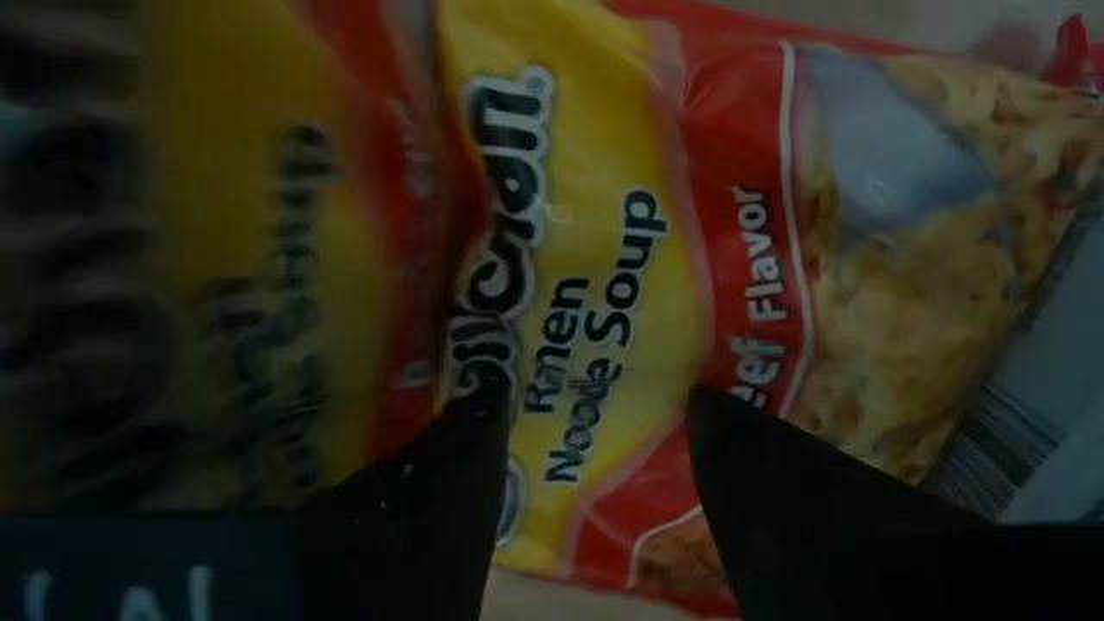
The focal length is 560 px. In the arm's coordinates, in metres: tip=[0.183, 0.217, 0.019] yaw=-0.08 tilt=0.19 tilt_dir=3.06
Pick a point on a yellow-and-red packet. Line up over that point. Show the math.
Yellow-and-red packet: pixel (602, 345)
Going straight down, the gripper lands at: (607, 413)
Gap right in the image ≈ -0.001 m
Gap up in the image ≈ 0.015 m
Image right, in the arm's axes = (cos(yaw), sin(yaw)) = (cos(-0.08), sin(-0.08)) = (0.997, -0.080)
Image up, in the arm's axes = (-sin(yaw), cos(yaw)) = (0.080, 0.997)
Move = gap right · image right + gap up · image up = -0.001 · (0.997, -0.080) + 0.015 · (0.080, 0.997) = (0.000, 0.015) m
Target = tip + move = (0.183, 0.217) + (0.000, 0.015) = (0.183, 0.232) m
Distance to move = √(0.000² + 0.015²) = 0.015 m
Lined up before moving (within 0.02 m)? 0.015 < 0.02, so yes
